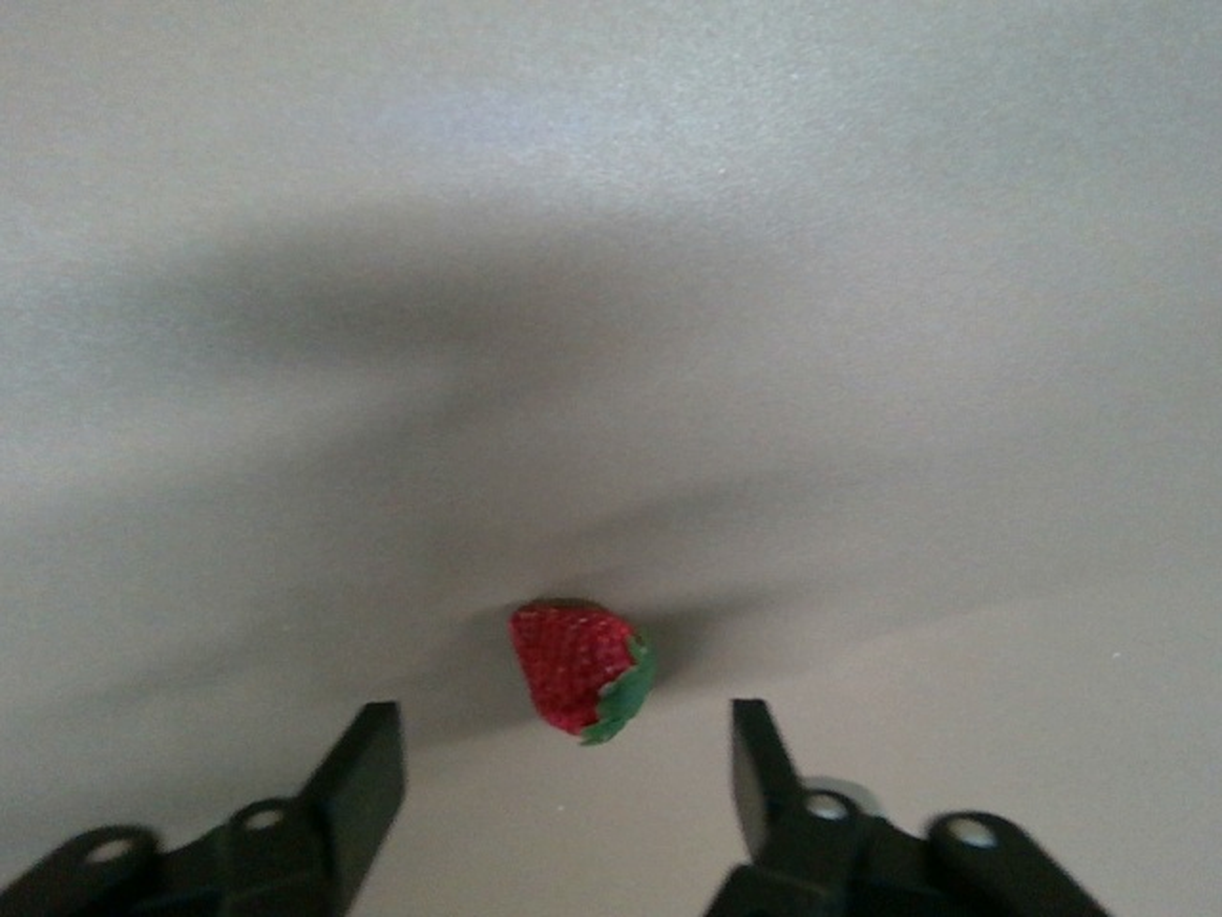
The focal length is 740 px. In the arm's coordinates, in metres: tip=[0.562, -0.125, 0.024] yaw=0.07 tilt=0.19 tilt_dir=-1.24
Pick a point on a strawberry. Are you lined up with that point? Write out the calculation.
Strawberry: at (587, 667)
Going straight down, the gripper lands at: (567, 717)
Offset right in the picture ≈ 0.005 m
Offset up in the picture ≈ 0.010 m
Picture right, in the arm's axes = (cos(yaw), sin(yaw)) = (cos(0.07), sin(0.07)) = (0.998, 0.070)
Picture up, in the arm's axes = (-sin(yaw), cos(yaw)) = (-0.070, 0.998)
Move = offset right × picture right + offset up × picture up = 0.005 × (0.998, 0.070) + 0.010 × (-0.070, 0.998) = (0.004, 0.010) m
Goal = tip + move = (0.562, -0.125) + (0.004, 0.010) = (0.566, -0.115) m
Length of the move = √(0.004² + 0.010²) = 0.011 m
Lined up (within 0.02 m)? 0.011 < 0.02, so yes
